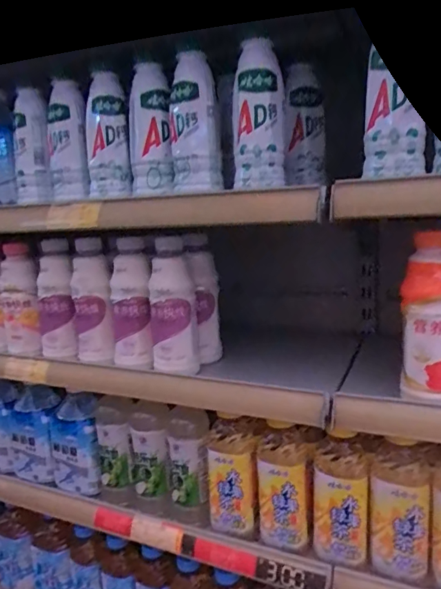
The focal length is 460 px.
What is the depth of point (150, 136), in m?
0.591
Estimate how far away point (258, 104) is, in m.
0.531
